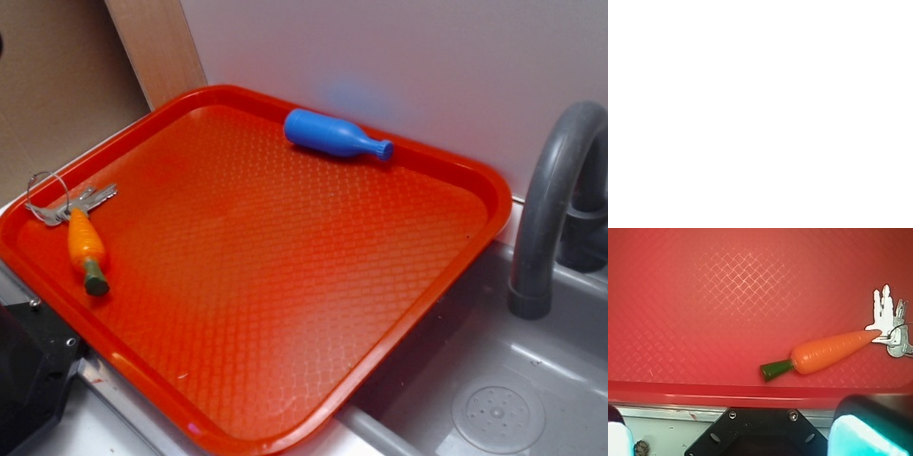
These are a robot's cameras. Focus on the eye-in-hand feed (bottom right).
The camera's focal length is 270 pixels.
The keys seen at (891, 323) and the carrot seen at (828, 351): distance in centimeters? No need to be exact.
8cm
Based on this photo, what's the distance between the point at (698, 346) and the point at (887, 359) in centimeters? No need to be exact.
20cm
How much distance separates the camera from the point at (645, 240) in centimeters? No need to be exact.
28cm
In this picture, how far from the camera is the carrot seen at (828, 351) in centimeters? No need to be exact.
28cm
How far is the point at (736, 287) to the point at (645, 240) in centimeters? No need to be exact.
11cm
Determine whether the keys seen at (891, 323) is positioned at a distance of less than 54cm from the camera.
yep
